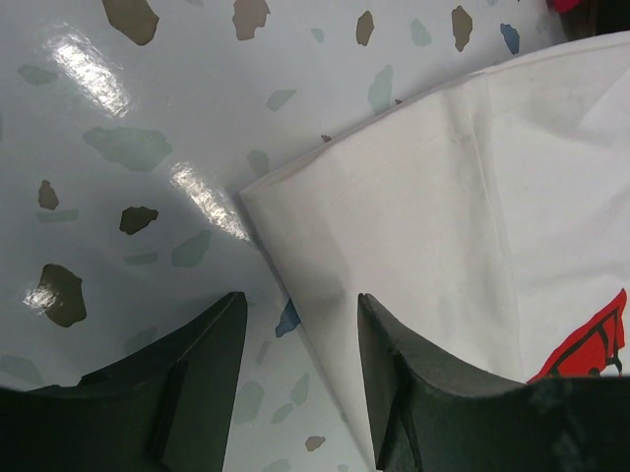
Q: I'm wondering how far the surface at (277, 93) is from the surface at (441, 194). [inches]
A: ~3.9 in
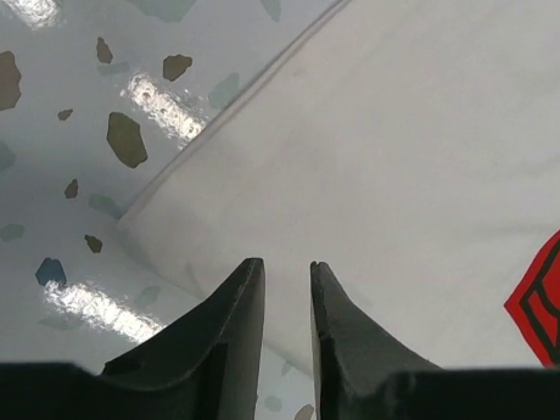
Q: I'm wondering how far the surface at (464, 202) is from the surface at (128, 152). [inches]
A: ~7.4 in
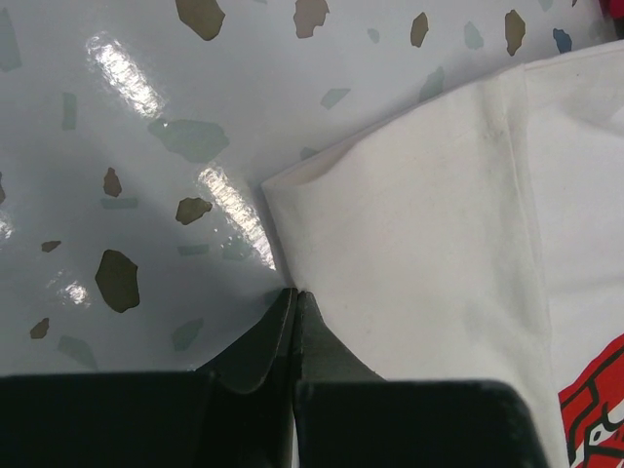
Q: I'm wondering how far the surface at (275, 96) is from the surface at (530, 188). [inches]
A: ~5.6 in
